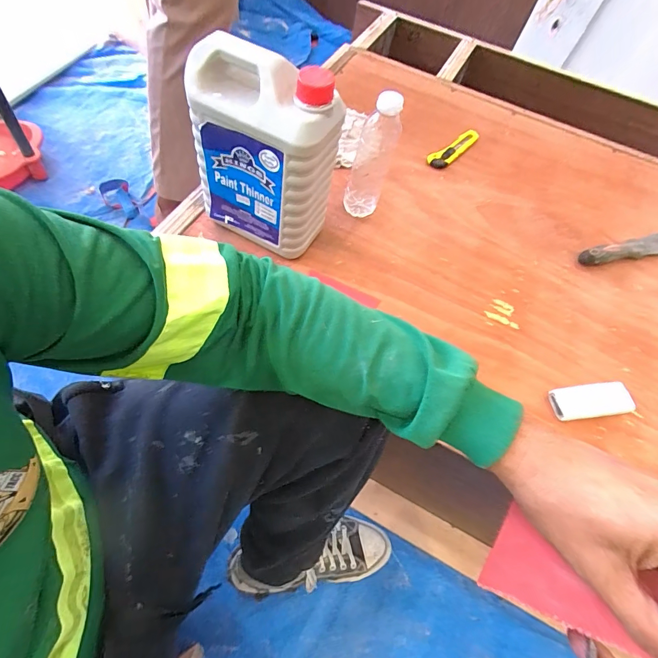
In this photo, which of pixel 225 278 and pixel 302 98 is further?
pixel 302 98

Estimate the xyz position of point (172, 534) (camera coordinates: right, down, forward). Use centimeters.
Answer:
(-15.1, 19.7, 33.8)

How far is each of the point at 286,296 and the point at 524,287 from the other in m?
0.459

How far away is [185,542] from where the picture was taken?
338mm

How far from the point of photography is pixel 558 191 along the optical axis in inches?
29.13

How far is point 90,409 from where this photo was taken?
1.287ft

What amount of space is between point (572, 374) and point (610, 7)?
1343mm

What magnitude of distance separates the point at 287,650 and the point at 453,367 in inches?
23.93

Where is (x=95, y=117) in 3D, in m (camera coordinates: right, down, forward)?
(-0.738, -0.661, 1.135)

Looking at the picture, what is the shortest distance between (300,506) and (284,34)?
1.661 m

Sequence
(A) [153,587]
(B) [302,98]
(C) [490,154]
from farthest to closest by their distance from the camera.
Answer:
(C) [490,154], (B) [302,98], (A) [153,587]

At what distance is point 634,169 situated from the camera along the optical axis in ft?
2.598

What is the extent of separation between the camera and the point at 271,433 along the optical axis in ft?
1.192

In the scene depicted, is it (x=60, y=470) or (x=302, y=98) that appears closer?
(x=60, y=470)

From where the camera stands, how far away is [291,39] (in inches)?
56.83

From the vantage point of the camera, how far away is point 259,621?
2.006ft

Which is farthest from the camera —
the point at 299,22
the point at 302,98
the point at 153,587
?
the point at 299,22

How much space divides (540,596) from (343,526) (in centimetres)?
45.7

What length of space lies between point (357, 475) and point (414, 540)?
1.280 feet

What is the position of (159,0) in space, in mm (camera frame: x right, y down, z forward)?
(-266, -505, 576)

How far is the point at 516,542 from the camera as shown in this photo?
290 millimetres

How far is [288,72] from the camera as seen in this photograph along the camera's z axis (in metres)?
0.399
